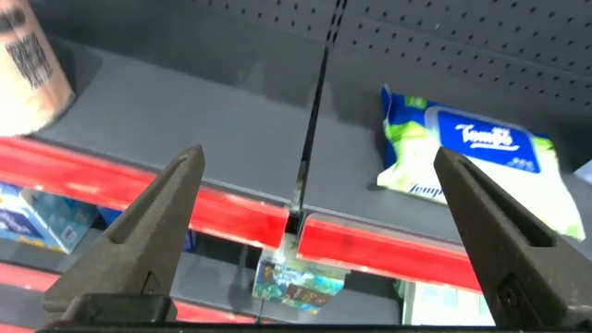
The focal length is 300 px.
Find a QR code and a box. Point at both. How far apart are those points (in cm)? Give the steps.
QR code: at (25, 50), depth ≈ 22.2 cm
Box: at (297, 282), depth ≈ 49.1 cm
Difference across the image ≈ 34.3 cm
Depth difference = 49.1 - 22.2 = 26.9 cm
Total distance = √(difference across the image² + depth difference²) = √(34.3² + 26.9²) = 43.6 cm
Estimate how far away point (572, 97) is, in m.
0.450
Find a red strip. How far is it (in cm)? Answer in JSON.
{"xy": [42, 166], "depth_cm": 25.8}
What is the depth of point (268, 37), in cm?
42.7
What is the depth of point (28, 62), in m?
0.226
